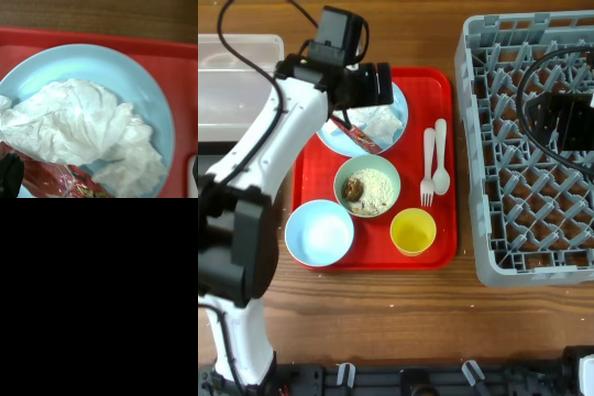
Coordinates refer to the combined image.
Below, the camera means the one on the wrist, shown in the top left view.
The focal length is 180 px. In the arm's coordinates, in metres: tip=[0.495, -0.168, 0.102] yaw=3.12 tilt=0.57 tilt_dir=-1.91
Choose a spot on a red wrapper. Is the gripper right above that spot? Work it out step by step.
Red wrapper: pixel (50, 178)
Where the gripper would land: (89, 139)
Error right in the picture ≈ -0.036 m
Error up in the picture ≈ -0.034 m
Picture right, in the arm's axes = (cos(yaw), sin(yaw)) = (cos(3.12), sin(3.12)) = (-1.000, 0.022)
Picture up, in the arm's axes = (-sin(yaw), cos(yaw)) = (-0.022, -1.000)
Move = error right · picture right + error up · picture up = -0.036 · (-1.000, 0.022) + (-0.034) · (-0.022, -1.000) = (0.037, 0.033) m
Goal = tip + move = (0.495, -0.168) + (0.037, 0.033) = (0.532, -0.135) m
Distance to move = √(0.037² + 0.033²) = 0.050 m
Lined up (within 0.02 m)? 0.050 ≥ 0.02, so no
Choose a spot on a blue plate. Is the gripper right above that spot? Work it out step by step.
Blue plate: pixel (70, 61)
Where the gripper would land: (89, 139)
Error right in the picture ≈ -0.022 m
Error up in the picture ≈ 0.083 m
Picture right, in the arm's axes = (cos(yaw), sin(yaw)) = (cos(3.12), sin(3.12)) = (-1.000, 0.022)
Picture up, in the arm's axes = (-sin(yaw), cos(yaw)) = (-0.022, -1.000)
Move = error right · picture right + error up · picture up = -0.022 · (-1.000, 0.022) + 0.083 · (-0.022, -1.000) = (0.020, -0.083) m
Goal = tip + move = (0.495, -0.168) + (0.020, -0.083) = (0.515, -0.251) m
Distance to move = √(0.020² + (-0.083)²) = 0.085 m
Lined up (within 0.02 m)? 0.085 ≥ 0.02, so no
